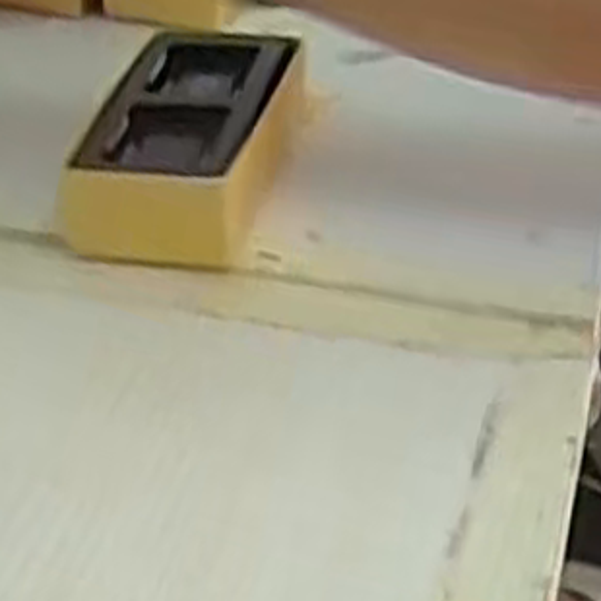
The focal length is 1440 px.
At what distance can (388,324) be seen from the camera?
0.43 meters

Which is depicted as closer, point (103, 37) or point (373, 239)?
point (373, 239)

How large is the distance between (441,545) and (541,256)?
13.6 centimetres

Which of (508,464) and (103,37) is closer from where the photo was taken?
(508,464)

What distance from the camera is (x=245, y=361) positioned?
413mm

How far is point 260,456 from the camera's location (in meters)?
0.38

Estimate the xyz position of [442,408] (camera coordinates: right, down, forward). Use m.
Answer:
(0.039, 0.030, 0.400)

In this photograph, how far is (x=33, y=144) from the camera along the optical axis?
0.51m

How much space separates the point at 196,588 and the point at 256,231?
0.15m

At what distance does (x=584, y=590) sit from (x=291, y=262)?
370 mm

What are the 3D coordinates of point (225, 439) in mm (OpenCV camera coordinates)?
(-20, 37, 384)

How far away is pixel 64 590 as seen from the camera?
337mm

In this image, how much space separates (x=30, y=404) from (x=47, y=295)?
0.180 ft

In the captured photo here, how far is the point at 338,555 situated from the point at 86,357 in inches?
4.05

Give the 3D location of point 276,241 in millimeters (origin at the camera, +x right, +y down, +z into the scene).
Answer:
(-8, -19, 461)

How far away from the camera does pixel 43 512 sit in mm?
359

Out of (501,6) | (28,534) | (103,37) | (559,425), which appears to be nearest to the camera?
(28,534)

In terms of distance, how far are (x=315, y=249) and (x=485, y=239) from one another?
0.06 metres

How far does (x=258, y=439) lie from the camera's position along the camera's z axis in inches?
15.08

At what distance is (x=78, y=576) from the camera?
1.119ft

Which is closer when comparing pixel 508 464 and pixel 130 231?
pixel 508 464

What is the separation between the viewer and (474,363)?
414 mm

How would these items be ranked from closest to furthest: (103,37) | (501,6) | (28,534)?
(28,534), (501,6), (103,37)
